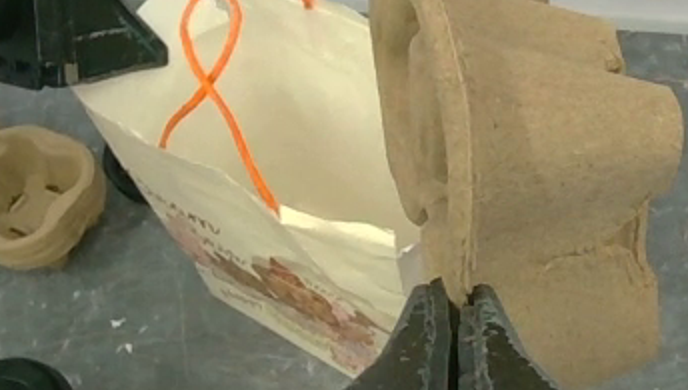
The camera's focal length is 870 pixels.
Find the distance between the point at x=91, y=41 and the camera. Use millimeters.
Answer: About 470 mm
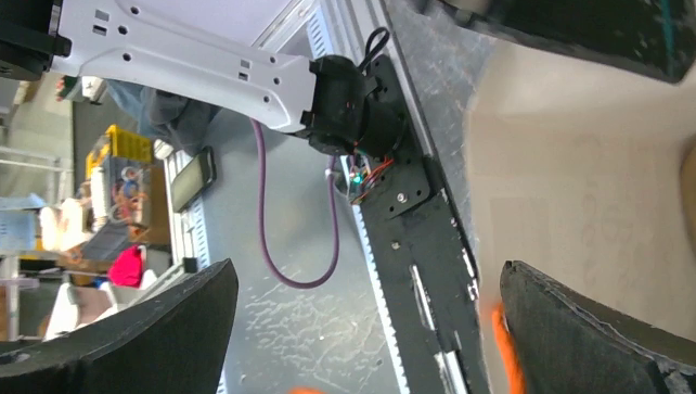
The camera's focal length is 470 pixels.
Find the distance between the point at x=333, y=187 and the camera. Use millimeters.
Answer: About 612 mm
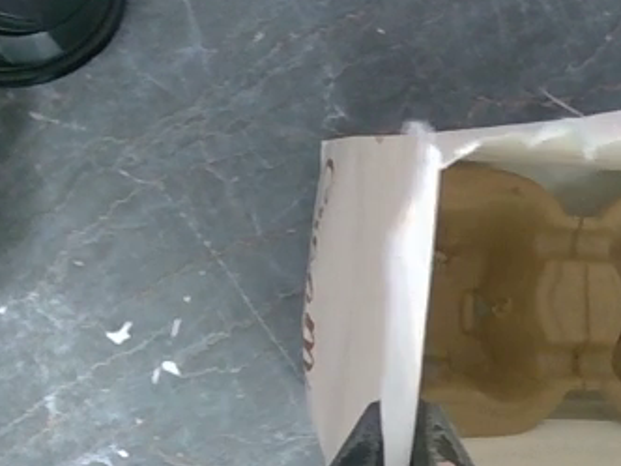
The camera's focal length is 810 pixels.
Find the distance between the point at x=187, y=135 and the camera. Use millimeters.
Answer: About 343 mm
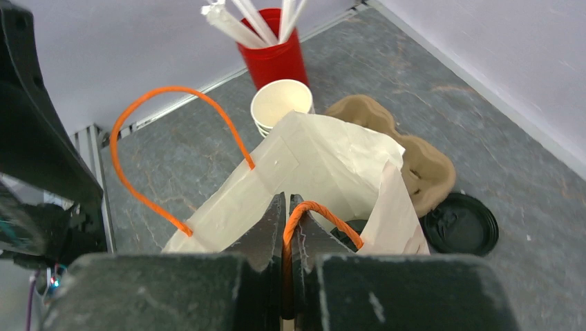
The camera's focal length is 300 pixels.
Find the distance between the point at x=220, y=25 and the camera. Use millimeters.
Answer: About 456 mm
